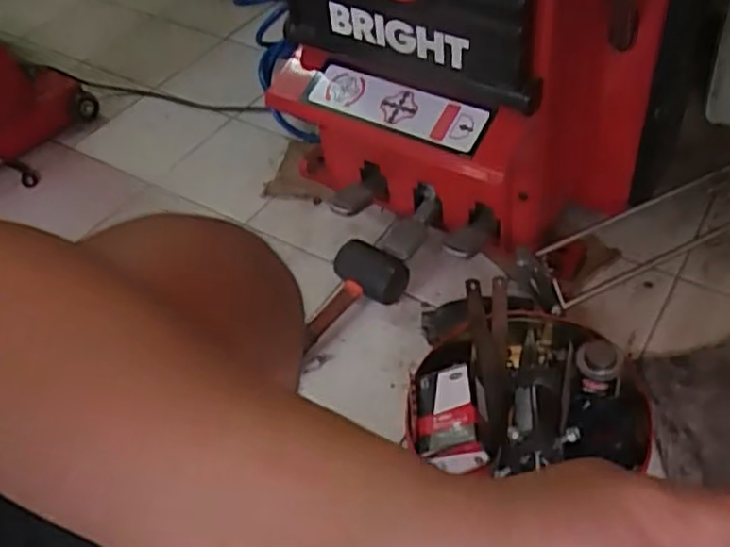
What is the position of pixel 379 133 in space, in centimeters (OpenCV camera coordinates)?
(1.8, -17.1, 87.7)

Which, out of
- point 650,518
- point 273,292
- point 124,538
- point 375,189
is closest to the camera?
point 650,518

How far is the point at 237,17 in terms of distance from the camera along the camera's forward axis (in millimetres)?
1400

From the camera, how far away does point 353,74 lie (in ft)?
2.932

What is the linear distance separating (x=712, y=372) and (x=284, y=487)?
75.5 centimetres

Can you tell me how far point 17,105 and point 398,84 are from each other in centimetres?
79.9

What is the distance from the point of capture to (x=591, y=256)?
99.0 centimetres

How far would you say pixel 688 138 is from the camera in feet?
3.691

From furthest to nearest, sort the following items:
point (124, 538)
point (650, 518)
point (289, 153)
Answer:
point (289, 153), point (124, 538), point (650, 518)

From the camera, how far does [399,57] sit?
0.838m

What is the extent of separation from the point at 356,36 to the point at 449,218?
0.903 feet

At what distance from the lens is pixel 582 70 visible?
0.949 m

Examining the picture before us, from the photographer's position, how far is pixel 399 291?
952mm

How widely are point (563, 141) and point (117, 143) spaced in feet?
2.516

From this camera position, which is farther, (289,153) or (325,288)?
(289,153)

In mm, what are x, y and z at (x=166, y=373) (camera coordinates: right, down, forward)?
(-68, 34, 263)

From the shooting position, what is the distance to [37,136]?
1303 millimetres

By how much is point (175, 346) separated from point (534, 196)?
0.691 metres

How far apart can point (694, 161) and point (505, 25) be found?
19.89 inches

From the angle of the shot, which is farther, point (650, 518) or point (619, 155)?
point (619, 155)

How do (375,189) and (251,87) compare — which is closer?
(375,189)

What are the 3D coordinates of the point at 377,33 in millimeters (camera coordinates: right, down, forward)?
(14, -278, 824)

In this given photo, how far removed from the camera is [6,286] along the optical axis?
0.285 metres
